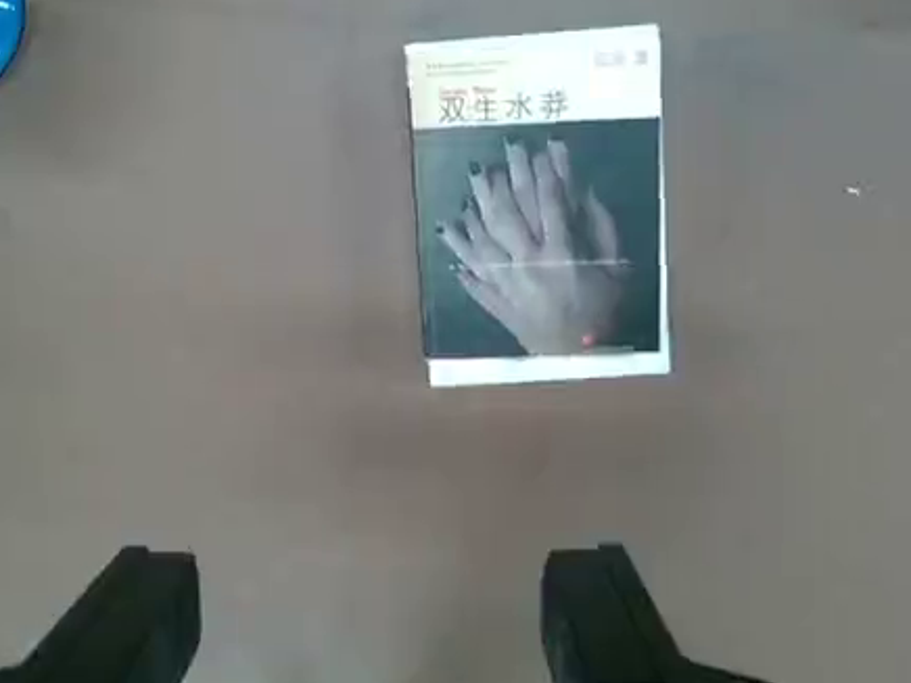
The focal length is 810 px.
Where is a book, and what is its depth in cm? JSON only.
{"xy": [535, 126], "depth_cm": 54.5}
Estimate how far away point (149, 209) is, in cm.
61.8
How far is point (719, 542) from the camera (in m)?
0.642
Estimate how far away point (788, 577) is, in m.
0.645
